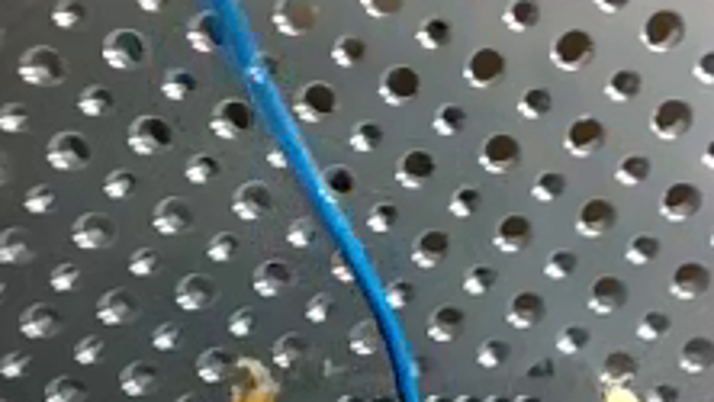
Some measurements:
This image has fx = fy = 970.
**depth from camera for the spot at pixel x=699, y=91
Measure in centimeters.**
Depth: 22.1 centimeters.

**Let me know the depth of the spot at pixel x=36, y=123. Measure in centimeters.**
Estimated at 23.7 centimeters.

**I'd like the distance from the camera to the spot at pixel x=278, y=8. Measure in centimeters.**
22.6 centimeters.

**How far away does the spot at pixel x=455, y=133 sit from the point where this was shot? Measure in centimeters.**
About 22.9 centimeters.

**how far between the spot at pixel x=439, y=155 and the spot at pixel x=532, y=233
Measure in centimeters.**
I get 3.0 centimeters.

